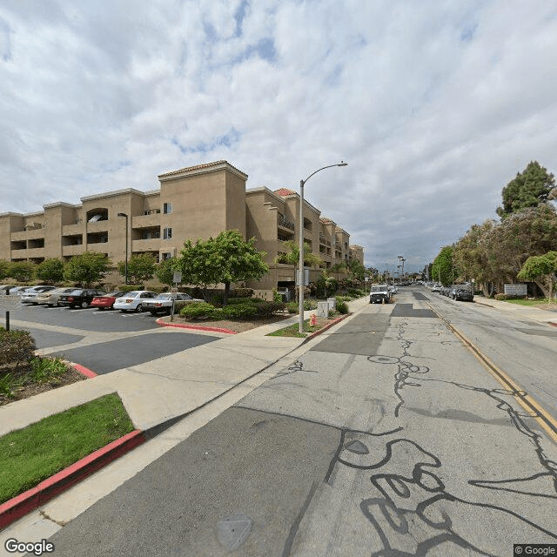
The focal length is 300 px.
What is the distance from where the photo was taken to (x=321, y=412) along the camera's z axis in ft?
17.4

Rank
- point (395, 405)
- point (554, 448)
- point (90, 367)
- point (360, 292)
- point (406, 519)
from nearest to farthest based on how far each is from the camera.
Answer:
point (406, 519) → point (554, 448) → point (395, 405) → point (90, 367) → point (360, 292)

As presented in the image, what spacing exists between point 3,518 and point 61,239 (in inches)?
1930

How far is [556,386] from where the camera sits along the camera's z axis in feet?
21.5

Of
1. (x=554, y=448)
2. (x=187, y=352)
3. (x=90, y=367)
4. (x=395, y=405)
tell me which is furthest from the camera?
(x=187, y=352)

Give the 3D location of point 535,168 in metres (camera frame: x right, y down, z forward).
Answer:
(41.32, -17.69, 47.50)

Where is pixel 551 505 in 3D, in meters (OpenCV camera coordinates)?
(2.79, 2.32, 3.02)

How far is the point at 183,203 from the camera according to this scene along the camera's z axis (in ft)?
101

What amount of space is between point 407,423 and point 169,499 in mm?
3700

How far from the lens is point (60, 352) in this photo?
31.5 ft

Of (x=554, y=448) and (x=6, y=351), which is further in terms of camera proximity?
(x=6, y=351)

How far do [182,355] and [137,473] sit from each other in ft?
18.4

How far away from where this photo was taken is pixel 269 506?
3.05 m

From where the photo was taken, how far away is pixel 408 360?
345 inches

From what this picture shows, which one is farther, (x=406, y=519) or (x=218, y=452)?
(x=218, y=452)

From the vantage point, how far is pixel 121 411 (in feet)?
16.8

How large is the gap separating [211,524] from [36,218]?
61904 mm

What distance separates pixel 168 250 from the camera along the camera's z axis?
103ft

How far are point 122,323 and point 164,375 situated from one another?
32.8ft

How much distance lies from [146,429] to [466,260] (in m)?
48.6

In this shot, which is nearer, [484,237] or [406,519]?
[406,519]

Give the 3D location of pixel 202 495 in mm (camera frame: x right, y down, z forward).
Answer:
(-832, 2371, 3229)

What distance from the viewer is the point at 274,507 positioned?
304 centimetres
